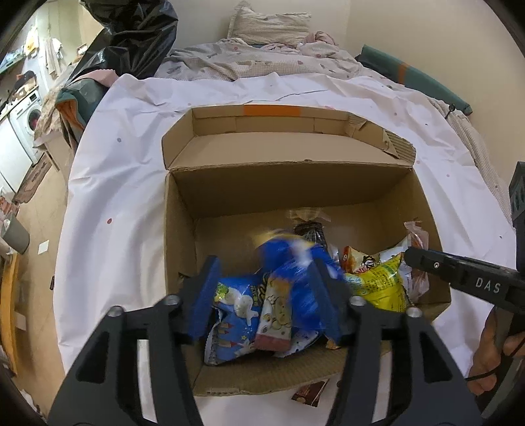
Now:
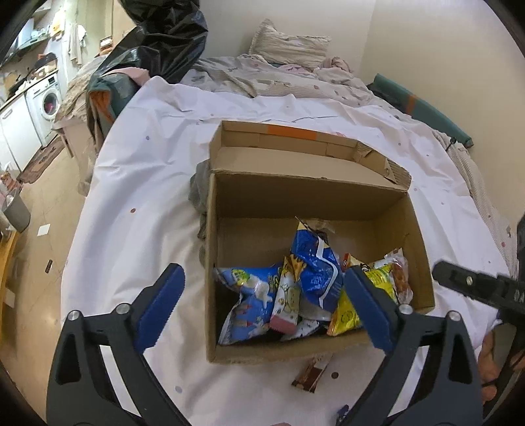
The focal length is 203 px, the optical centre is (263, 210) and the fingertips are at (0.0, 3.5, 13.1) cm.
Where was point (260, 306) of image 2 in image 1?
[243, 325]
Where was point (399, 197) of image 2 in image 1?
[404, 174]
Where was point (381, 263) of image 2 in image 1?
[388, 255]
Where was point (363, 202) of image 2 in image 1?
[361, 183]
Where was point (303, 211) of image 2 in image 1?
[290, 201]
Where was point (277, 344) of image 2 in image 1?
[270, 362]
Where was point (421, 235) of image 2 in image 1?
[431, 214]
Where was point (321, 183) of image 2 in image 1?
[306, 166]
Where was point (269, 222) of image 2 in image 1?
[253, 218]
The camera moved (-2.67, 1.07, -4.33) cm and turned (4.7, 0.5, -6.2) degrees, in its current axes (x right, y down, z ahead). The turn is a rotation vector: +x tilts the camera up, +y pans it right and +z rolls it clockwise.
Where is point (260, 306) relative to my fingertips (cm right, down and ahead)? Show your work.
Match in image 1: (243, 325)
Lens distortion: too large to triangulate
Depth by eye ≈ 18.8 cm
Right of the camera ≈ -0.3 cm
Down from the camera ≈ 9.8 cm
Offset = (right, down, depth) - fingertips = (-0.3, 9.8, 18.8) - (0.0, 3.5, 13.1) = (-0.3, 6.3, 5.7) cm
Between the fingers? no
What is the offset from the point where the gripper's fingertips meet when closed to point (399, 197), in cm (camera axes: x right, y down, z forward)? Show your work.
Match in image 1: (404, 174)
Lens distortion: too large to triangulate
Depth by eye ≈ 26.2 cm
Right of the camera ≈ 21.1 cm
Down from the camera ≈ -1.9 cm
Offset = (right, down, depth) - fingertips = (21.1, -1.9, 26.2) - (0.0, 3.5, 13.1) = (21.1, -5.4, 13.1) cm
Between the fingers? no
